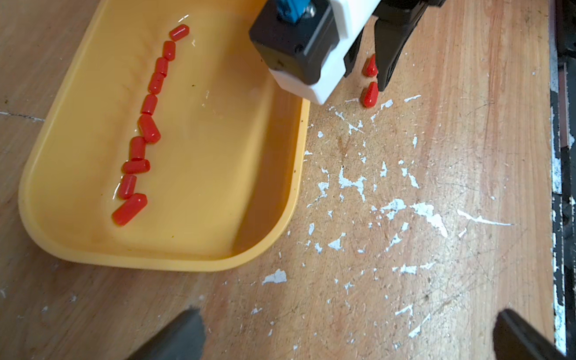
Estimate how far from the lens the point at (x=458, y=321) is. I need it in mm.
~219mm

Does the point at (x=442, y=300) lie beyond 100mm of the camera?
yes

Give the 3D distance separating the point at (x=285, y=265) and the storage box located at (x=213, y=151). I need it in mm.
~111mm

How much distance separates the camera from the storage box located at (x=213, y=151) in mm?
~273mm

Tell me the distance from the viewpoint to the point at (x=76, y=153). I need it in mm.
~244mm

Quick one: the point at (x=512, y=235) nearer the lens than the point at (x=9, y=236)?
yes

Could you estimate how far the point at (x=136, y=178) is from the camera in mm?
~271mm

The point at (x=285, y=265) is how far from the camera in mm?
~242mm

